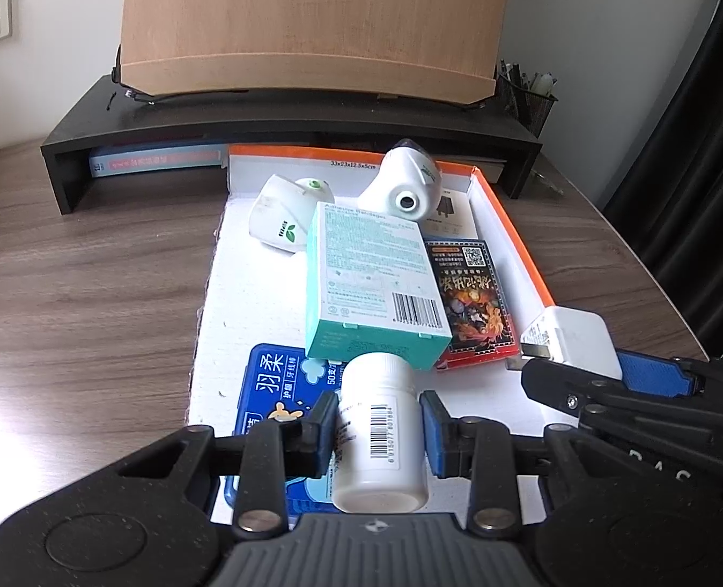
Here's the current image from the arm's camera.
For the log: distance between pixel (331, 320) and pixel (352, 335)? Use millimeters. ~13 millimeters
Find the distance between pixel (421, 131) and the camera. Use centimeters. 33.9 centimeters.
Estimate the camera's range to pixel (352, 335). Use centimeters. It's roughly 18.5 centimeters from the lens.
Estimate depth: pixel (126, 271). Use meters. Pixel (126, 271) sits about 0.264 meters away.
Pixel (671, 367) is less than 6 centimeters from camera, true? no
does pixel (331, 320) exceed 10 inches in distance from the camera no
